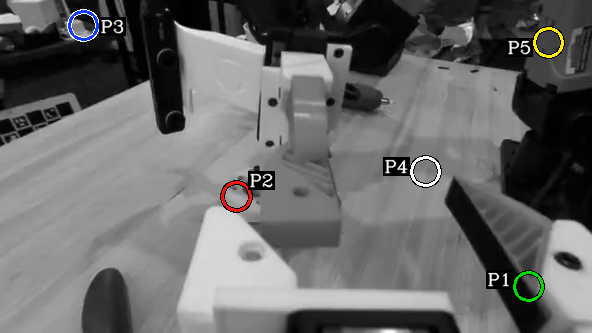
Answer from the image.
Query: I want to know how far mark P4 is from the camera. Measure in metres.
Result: ~0.486m.
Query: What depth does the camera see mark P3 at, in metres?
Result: ~1.483m.
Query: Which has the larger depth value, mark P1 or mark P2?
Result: Mark P2.
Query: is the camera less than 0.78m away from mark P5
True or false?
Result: True.
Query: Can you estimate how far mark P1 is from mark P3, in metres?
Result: ~1.823m.
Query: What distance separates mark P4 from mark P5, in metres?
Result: ~0.206m.
